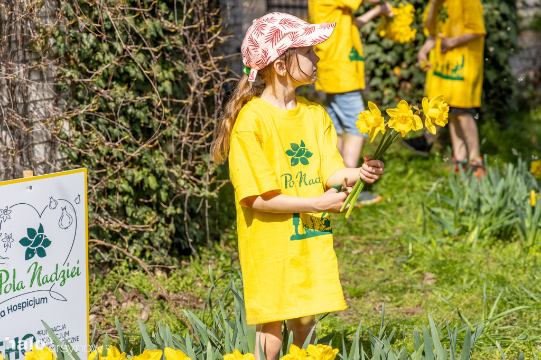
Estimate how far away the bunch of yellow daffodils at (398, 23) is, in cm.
898.4
